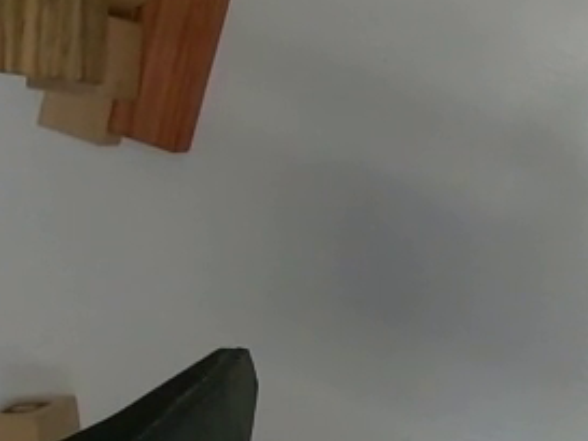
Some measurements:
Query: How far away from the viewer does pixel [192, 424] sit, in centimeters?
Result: 11.7
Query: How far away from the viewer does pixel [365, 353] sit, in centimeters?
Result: 34.9
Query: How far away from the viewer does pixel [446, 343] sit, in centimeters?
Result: 33.8
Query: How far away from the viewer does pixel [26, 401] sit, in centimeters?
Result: 39.9
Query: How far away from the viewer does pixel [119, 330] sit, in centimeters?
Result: 38.2
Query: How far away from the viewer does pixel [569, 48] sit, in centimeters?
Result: 31.2
